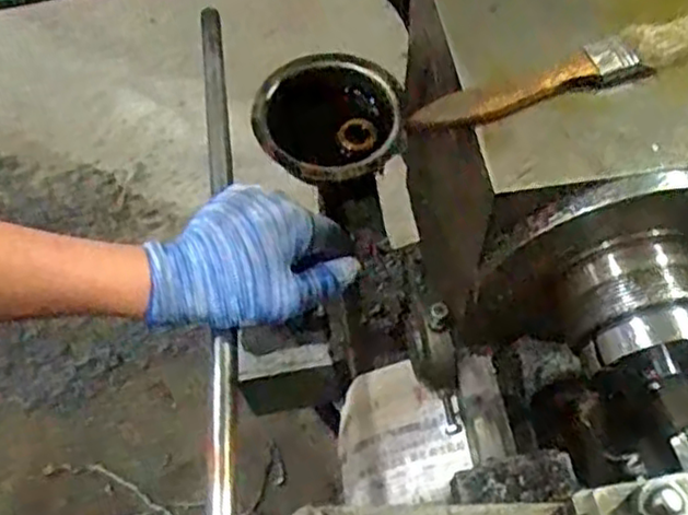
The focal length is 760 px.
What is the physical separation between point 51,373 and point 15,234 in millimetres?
1078

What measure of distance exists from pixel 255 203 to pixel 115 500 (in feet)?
3.347

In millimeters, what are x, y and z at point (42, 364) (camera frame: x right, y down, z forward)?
(-540, 190, 1396)

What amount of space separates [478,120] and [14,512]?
4.014ft

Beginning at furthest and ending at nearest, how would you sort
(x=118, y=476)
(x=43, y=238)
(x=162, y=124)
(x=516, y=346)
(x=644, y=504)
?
1. (x=162, y=124)
2. (x=118, y=476)
3. (x=516, y=346)
4. (x=43, y=238)
5. (x=644, y=504)

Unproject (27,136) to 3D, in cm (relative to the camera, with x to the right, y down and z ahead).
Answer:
(-70.9, -27.4, 172.2)

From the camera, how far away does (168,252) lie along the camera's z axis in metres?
0.443

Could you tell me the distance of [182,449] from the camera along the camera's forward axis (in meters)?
1.337

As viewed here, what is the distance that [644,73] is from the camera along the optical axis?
1.180 feet

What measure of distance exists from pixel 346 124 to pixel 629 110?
368 mm

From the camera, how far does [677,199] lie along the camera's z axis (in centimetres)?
35.0

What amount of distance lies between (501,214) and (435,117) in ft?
0.177

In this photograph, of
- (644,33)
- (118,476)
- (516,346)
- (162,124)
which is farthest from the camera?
(162,124)

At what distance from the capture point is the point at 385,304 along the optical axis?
0.653m

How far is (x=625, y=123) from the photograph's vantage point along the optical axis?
348 mm

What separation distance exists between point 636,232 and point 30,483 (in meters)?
1.224

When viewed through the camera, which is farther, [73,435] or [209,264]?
[73,435]

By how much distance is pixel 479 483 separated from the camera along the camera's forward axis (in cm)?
42.3

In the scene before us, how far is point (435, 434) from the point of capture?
0.555m

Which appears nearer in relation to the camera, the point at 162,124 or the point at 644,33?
the point at 644,33

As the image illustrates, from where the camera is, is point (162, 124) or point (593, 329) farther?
point (162, 124)

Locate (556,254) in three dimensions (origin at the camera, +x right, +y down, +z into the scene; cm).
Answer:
(10.4, -0.2, 37.3)

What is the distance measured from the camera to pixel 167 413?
1370 mm
